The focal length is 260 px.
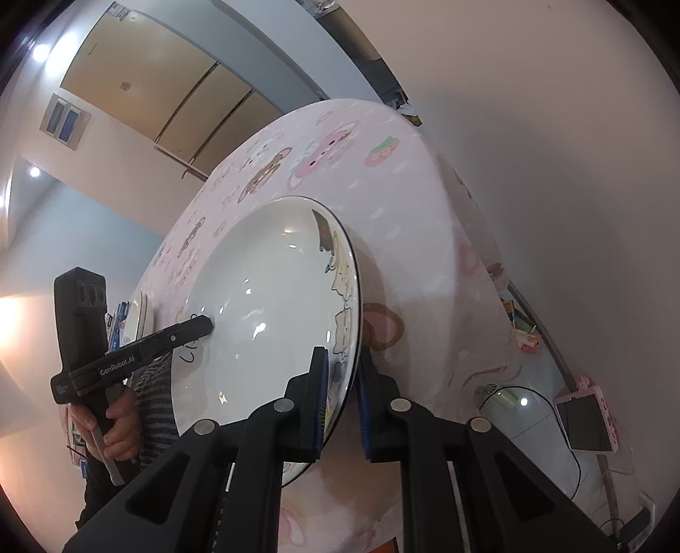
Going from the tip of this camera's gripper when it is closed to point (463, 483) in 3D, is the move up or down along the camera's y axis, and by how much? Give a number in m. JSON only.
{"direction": "down", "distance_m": 0.021}

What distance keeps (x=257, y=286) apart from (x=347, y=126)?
185 mm

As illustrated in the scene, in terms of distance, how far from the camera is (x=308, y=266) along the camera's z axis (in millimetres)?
167

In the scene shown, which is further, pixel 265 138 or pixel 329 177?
pixel 265 138

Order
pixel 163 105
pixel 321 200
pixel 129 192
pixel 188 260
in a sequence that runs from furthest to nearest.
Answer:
pixel 129 192, pixel 163 105, pixel 188 260, pixel 321 200

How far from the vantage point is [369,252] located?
0.509ft

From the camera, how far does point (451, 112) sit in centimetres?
31.1

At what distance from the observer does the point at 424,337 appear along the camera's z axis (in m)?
0.116

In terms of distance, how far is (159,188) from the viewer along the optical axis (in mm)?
1530

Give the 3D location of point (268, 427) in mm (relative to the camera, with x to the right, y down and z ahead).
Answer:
(-21, 41, 66)

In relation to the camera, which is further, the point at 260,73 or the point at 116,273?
the point at 116,273

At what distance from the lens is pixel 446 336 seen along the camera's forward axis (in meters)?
0.110

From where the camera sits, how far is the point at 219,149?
1.128 metres

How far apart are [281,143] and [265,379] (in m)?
0.308

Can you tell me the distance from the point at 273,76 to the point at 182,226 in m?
1.441

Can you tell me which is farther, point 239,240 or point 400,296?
point 239,240

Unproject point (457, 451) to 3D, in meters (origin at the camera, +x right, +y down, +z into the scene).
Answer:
(0.036, 0.050, 0.062)

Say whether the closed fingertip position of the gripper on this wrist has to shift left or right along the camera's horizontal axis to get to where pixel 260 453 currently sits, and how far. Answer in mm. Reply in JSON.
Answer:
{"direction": "left", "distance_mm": 22}

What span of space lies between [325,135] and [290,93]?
1665mm

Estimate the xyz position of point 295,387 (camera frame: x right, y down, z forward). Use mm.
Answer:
(-16, 37, 91)

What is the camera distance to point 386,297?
0.447ft

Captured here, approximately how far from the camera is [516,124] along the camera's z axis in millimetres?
195

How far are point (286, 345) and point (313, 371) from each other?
0.067 meters

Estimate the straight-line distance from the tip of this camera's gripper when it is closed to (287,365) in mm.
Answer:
42

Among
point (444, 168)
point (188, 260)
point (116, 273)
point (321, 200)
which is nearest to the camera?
point (444, 168)

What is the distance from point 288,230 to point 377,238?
6.7 cm

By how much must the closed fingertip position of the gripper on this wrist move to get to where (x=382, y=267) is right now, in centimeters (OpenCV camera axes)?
(2.3, -4.7, 1.6)
